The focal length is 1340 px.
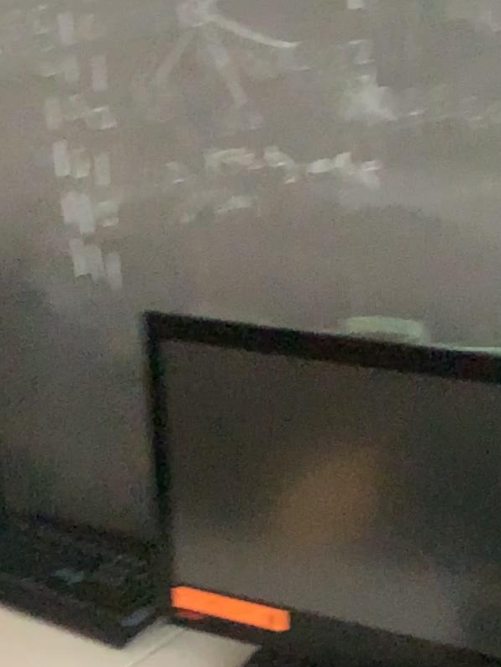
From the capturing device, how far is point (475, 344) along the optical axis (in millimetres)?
1522

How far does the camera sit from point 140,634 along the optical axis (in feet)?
5.64

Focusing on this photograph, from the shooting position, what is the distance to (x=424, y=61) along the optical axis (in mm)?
1503

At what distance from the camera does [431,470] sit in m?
1.38

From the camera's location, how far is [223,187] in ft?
5.63

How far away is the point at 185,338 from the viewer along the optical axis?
156 centimetres

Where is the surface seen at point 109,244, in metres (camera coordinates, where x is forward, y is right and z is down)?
(1.85, -0.19, -0.12)

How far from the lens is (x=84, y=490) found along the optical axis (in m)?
2.01

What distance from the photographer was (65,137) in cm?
185

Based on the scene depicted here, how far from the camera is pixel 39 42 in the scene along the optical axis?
1.83m

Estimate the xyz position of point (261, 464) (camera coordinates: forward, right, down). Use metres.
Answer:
(1.49, 0.01, 0.15)
